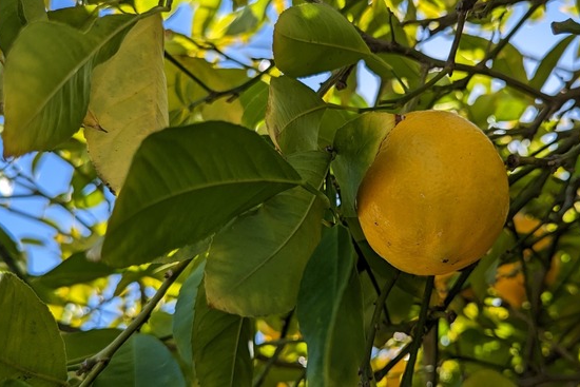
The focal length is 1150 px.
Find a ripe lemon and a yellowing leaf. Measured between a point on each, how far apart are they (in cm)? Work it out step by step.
Ripe lemon: pixel (433, 195), depth ≈ 49.6 cm
Yellowing leaf: pixel (127, 101), depth ≈ 50.3 cm
Difference in the image plane ≈ 14.0 cm
Depth difference = 50.3 - 49.6 = 0.7 cm
Distance = √(difference in the image plane² + depth difference²) = √(14.0² + 0.7²) = 14.0 cm
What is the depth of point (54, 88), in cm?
44.3
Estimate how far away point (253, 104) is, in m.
0.653
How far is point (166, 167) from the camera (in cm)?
41.1
